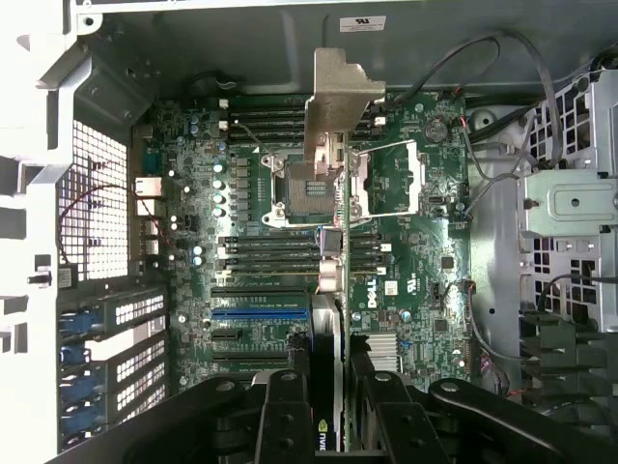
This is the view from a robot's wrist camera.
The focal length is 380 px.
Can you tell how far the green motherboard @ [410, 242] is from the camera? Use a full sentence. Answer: In camera coordinates, the green motherboard @ [410, 242] has a depth of 35.3 cm.
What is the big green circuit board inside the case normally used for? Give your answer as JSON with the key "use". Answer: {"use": "connecting a computer's main components so they can work together"}
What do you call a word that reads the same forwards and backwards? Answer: A palindrome
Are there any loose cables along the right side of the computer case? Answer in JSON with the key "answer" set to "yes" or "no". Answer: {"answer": "yes"}
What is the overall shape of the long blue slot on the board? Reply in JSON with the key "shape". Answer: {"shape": "rectangular"}
